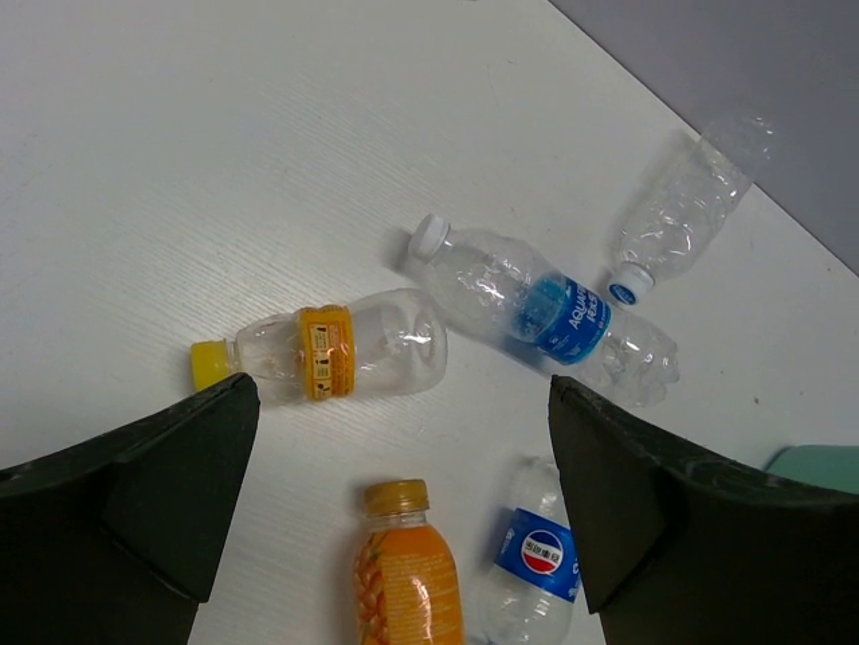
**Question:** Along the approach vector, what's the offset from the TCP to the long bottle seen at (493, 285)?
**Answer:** Around 16.5 centimetres

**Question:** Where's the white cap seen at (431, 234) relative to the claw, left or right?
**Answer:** Right

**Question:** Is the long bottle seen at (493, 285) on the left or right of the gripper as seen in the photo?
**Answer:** Right

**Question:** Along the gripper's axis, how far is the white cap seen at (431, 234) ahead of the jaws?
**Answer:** Around 18.1 centimetres

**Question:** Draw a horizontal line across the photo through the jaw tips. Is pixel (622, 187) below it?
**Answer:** No

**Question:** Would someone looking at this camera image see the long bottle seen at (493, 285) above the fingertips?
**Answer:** Yes

